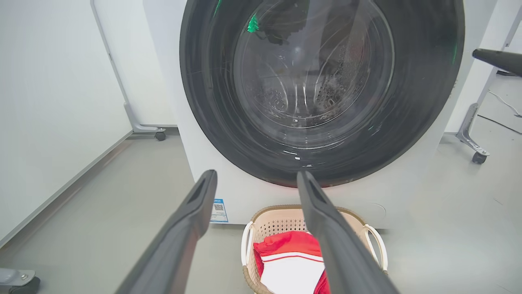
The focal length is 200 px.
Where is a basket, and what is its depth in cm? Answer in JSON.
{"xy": [279, 219], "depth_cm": 53.5}
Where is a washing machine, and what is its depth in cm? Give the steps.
Position in the image: (310, 81)
Edges: (175, 114), (450, 114)
Size in pixels = 450 - 175 = 275 px
True size: about 56.2 cm
Distance from the camera = focal length * true size / size in pixels = 200 * 56.2 / 275 = 40.9 cm
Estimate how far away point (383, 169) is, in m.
0.460
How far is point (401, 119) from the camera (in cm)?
35.8
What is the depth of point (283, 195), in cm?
53.2
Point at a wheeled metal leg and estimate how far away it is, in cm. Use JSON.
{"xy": [463, 135], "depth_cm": 96.3}
